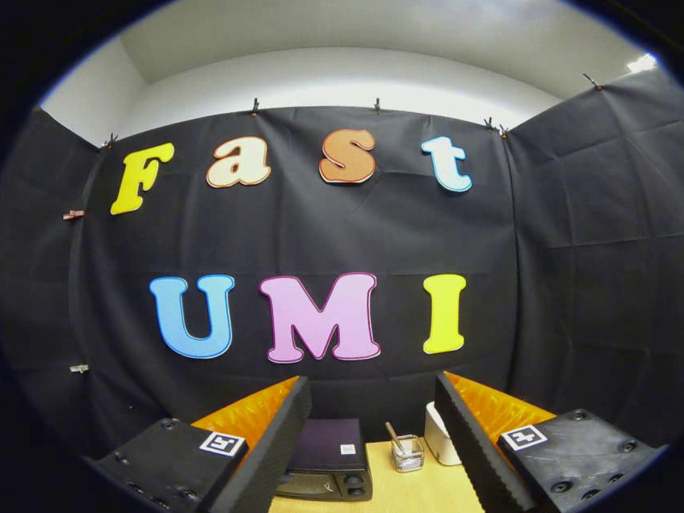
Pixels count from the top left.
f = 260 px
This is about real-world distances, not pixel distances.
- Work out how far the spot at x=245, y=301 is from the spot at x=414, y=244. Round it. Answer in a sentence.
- The actual distance between the spot at x=245, y=301 and the spot at x=414, y=244 is close to 58 centimetres.
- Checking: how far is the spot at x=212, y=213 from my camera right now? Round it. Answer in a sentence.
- Seen from the camera, the spot at x=212, y=213 lies at a depth of 80 centimetres.
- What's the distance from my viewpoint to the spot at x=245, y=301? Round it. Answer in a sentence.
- The distance between the lens and the spot at x=245, y=301 is 77 centimetres.
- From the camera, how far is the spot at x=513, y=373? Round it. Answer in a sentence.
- The spot at x=513, y=373 has a depth from the camera of 78 centimetres.
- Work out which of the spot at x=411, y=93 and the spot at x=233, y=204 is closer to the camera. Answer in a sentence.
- The nearer to the camera, of the spot at x=411, y=93 and the spot at x=233, y=204, is the spot at x=233, y=204.
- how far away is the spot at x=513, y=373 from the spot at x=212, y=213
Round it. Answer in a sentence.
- The 3D distance between the spot at x=212, y=213 and the spot at x=513, y=373 comes to 130 centimetres.
